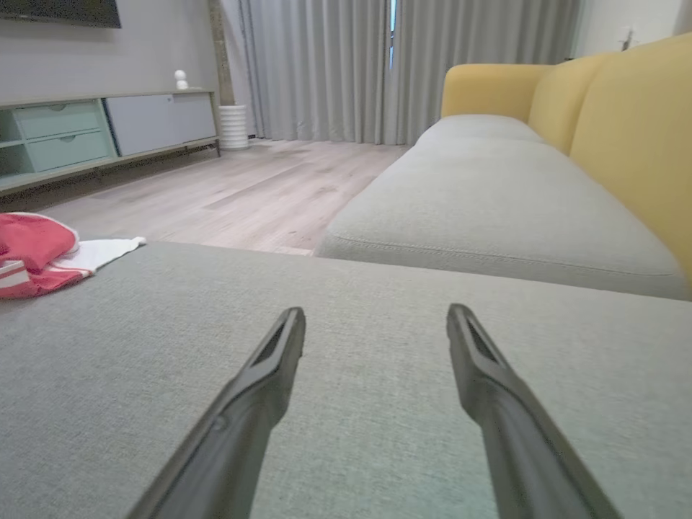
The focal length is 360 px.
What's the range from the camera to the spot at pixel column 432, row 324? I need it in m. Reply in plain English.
The estimated depth of the spot at pixel column 432, row 324 from the camera is 0.26 meters.
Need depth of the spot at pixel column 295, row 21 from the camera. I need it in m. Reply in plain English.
The scene depth at the spot at pixel column 295, row 21 is 3.50 meters.
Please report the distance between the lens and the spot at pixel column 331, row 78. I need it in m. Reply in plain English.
The image puts the spot at pixel column 331, row 78 at a depth of 3.60 meters.
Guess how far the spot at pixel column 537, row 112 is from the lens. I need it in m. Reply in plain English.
The spot at pixel column 537, row 112 has a depth from the camera of 2.05 meters.
